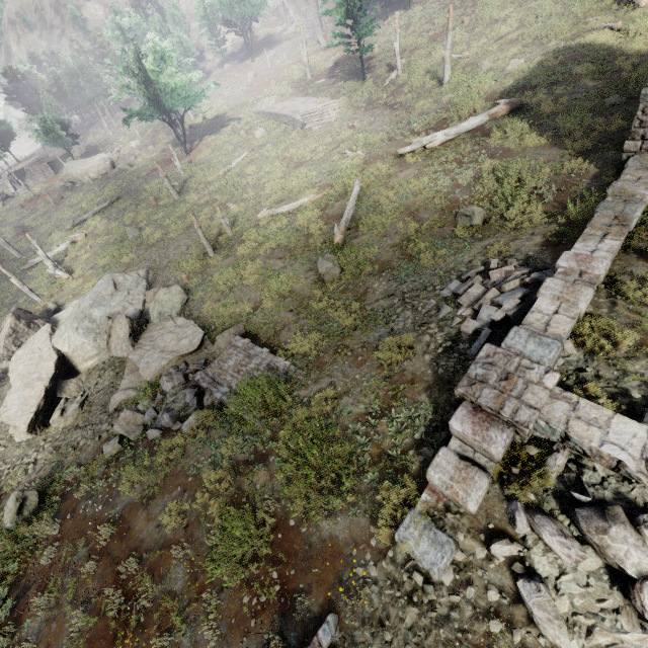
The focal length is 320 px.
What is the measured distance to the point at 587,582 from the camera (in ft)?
14.4

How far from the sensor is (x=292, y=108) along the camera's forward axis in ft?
99.4

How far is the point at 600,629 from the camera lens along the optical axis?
412cm

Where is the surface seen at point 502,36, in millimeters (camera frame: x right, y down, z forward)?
(12048, -19352, 21844)

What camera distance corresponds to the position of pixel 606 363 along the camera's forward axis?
6121 mm

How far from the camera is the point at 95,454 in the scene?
1038 centimetres

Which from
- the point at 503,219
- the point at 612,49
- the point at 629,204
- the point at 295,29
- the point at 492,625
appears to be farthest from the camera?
the point at 295,29

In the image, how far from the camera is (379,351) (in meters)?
8.41

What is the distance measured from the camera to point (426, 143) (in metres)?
15.0

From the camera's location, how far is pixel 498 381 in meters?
5.83

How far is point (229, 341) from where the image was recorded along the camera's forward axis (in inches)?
459

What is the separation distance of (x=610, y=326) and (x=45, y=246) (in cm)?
4136

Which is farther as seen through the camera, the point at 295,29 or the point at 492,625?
the point at 295,29

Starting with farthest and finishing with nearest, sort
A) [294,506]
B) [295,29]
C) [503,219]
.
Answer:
[295,29]
[503,219]
[294,506]

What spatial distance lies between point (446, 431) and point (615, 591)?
2967mm

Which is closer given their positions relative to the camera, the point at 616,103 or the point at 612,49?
the point at 616,103

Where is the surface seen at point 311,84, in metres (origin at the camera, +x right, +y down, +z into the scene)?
(-1.32, -24.90, 33.69)

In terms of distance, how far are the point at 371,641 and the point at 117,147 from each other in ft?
213

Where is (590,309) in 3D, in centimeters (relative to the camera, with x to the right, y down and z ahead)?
(574, -32, 697)

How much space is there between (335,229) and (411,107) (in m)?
13.3

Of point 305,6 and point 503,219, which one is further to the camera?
point 305,6

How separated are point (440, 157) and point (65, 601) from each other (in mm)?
18966

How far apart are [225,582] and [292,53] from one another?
60842 mm
